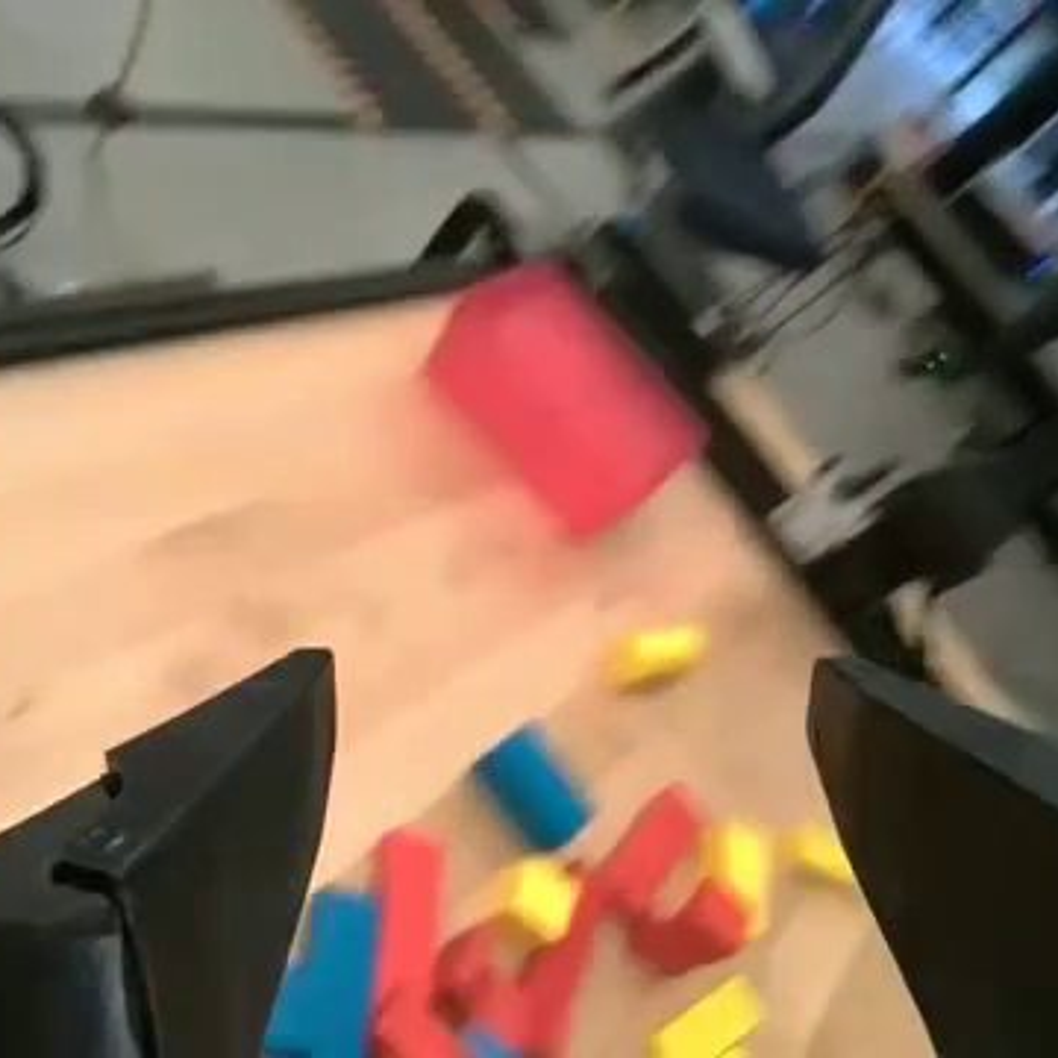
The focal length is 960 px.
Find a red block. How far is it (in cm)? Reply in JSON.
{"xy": [498, 357], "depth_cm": 62.7}
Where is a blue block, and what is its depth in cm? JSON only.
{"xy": [518, 768], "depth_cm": 49.2}
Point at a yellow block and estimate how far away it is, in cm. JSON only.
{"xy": [733, 1012], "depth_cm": 50.0}
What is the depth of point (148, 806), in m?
0.069
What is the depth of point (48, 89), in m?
1.884
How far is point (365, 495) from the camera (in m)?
0.572
